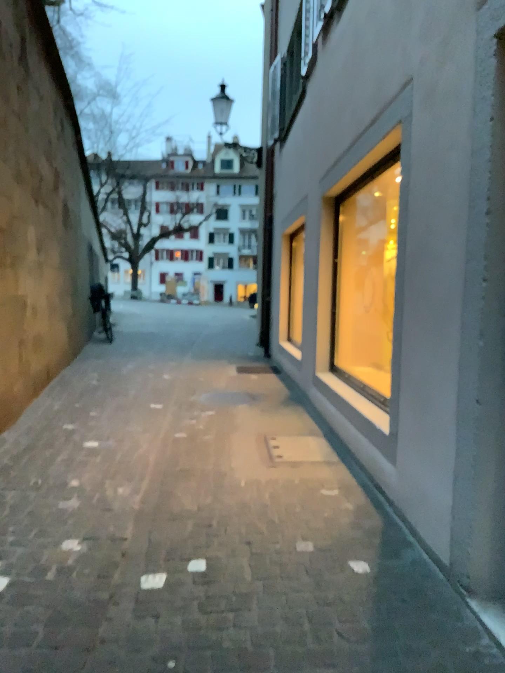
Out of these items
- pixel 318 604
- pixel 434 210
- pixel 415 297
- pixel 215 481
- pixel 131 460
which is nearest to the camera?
pixel 318 604

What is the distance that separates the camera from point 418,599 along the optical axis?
215 cm

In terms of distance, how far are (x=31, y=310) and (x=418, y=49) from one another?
12.3 feet

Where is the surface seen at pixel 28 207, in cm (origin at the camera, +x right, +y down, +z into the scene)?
(-195, -107, 497)

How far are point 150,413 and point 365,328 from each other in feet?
6.46

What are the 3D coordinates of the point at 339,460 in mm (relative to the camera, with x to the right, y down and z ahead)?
(602, 898, 3881)

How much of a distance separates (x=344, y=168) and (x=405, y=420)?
2.21 metres

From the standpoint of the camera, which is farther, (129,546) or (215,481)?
(215,481)

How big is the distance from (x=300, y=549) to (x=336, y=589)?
0.35 metres

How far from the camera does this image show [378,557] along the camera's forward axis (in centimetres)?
247

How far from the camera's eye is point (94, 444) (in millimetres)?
4047

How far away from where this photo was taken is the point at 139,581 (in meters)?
2.31

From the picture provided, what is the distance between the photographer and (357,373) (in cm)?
461

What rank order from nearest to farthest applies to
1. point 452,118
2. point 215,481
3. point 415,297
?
point 452,118, point 415,297, point 215,481

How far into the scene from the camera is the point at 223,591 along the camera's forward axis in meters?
2.23

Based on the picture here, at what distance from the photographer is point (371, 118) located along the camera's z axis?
3553mm

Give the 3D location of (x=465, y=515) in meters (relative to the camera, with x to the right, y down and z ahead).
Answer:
(0.81, 0.71, 2.14)

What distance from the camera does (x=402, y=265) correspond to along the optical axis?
9.30 ft

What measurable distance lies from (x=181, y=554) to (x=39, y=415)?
259 cm

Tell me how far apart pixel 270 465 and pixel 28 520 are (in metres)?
1.52

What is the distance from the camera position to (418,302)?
2.67 m

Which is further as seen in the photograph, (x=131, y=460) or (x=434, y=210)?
(x=131, y=460)

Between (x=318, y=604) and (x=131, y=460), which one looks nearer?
(x=318, y=604)
